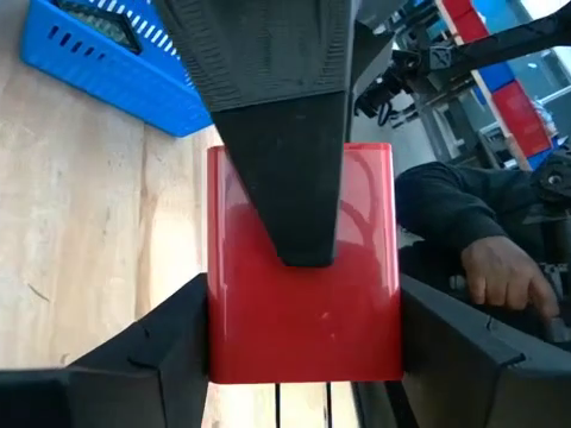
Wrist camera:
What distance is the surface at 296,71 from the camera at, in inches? 3.0 in
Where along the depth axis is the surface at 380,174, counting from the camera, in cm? 9.2 cm
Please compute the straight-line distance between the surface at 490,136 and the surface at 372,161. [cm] 410.7 cm
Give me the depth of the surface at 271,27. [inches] 2.9 in
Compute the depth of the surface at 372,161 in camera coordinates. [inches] 3.6 in
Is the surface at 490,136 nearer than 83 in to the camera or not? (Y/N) N
